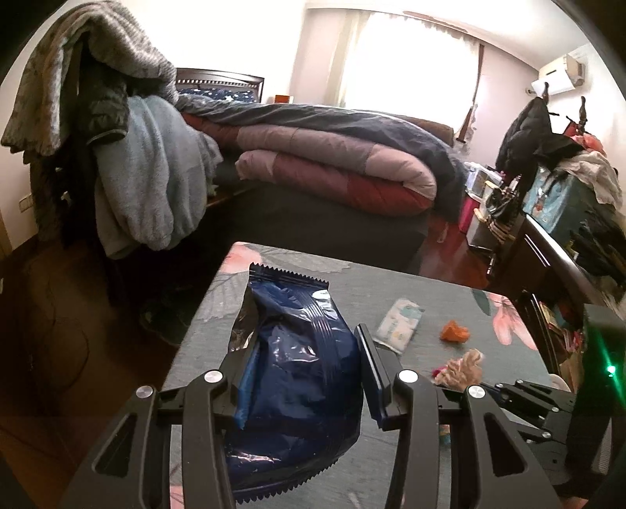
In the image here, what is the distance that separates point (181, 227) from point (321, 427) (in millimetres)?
523

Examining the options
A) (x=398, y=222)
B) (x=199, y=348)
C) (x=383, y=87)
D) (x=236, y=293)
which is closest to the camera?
(x=199, y=348)

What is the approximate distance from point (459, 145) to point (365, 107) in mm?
1278

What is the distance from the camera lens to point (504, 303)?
1.249 feet

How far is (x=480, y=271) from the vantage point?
5.220ft

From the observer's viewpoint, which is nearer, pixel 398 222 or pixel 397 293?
pixel 397 293

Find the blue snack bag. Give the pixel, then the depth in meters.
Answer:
(297, 391), 0.089 meters

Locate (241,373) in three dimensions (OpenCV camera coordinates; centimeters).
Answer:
(-2.5, 3.8, 7.9)

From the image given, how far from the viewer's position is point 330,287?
0.33m

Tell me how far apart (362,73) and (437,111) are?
105.0 cm

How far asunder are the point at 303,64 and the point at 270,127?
9.958 feet

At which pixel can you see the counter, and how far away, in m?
(450, 305), 0.342 m

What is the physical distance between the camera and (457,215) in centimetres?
51.9

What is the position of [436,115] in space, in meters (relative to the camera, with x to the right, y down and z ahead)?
(1.545, -1.860, 2.158)

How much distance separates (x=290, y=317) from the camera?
4.36 inches

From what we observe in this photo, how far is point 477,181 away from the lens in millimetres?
1835

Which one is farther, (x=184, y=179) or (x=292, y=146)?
(x=292, y=146)

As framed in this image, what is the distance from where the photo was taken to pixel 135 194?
35.0cm

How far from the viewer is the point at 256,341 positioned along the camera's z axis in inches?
3.90
